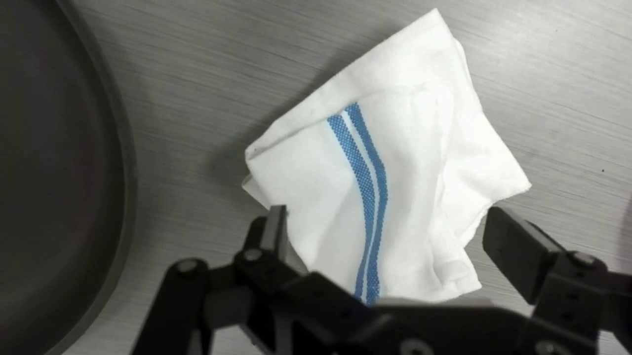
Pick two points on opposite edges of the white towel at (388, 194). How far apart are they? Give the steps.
Physical span ≈ 15.2 cm
Opposite edges: (300, 256), (489, 124)
Span in the image = √((489 − 300)² + (256 − 124)²) = 231 px
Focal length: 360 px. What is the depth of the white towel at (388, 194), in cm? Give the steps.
Distance from the camera = focal length × physical span / span in the image = 360 × 15.2 / 231 = 23.7 cm
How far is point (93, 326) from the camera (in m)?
0.282
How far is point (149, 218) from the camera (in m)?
0.262
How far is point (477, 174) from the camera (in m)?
0.241
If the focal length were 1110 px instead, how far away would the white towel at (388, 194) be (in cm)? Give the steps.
Distance from the camera = focal length × physical span / span in the image = 1110 × 15.2 / 231 = 73.0 cm
